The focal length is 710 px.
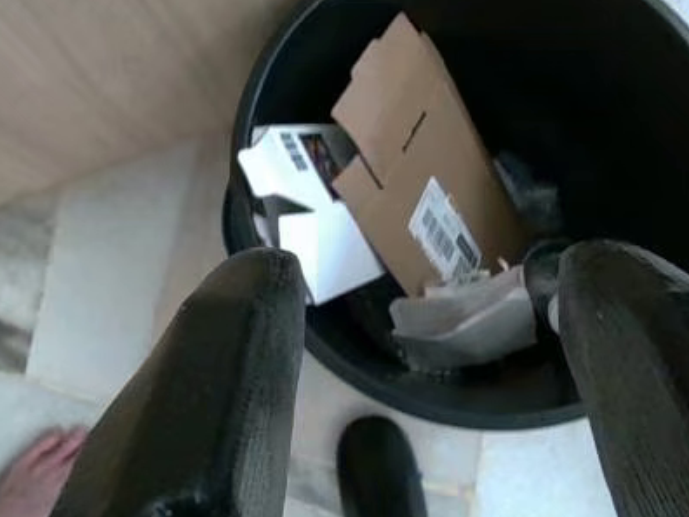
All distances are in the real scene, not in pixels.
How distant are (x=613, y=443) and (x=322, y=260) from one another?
35.4 cm

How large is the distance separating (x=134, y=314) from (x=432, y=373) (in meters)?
0.33

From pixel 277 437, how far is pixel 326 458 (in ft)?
1.98

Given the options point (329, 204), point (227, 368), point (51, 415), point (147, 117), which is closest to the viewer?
point (227, 368)

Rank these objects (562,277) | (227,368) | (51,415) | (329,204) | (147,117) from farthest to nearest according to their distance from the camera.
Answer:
(51,415) > (147,117) > (329,204) > (562,277) > (227,368)

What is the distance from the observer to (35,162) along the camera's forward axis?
56.5 centimetres

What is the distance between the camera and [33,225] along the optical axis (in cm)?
71.8

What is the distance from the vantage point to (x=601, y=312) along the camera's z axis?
0.09 meters

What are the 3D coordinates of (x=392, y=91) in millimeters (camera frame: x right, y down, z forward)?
(32, -111, 460)

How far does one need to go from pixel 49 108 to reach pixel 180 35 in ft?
0.35

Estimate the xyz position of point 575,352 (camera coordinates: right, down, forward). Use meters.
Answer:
(0.032, 0.013, 0.099)

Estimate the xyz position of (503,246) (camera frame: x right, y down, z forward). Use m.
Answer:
(0.132, -0.011, 0.581)

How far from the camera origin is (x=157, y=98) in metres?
0.52

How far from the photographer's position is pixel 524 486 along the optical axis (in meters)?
0.64

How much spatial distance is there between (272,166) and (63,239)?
1.294ft

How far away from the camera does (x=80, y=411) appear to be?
0.69m

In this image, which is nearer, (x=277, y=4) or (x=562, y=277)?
(x=562, y=277)

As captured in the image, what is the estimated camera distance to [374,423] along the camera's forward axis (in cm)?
65.5

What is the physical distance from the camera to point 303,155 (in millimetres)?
428

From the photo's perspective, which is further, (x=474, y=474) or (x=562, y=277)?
(x=474, y=474)

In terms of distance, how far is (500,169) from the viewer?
61.6 cm

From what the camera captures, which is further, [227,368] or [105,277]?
[105,277]

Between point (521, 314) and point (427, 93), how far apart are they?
174mm
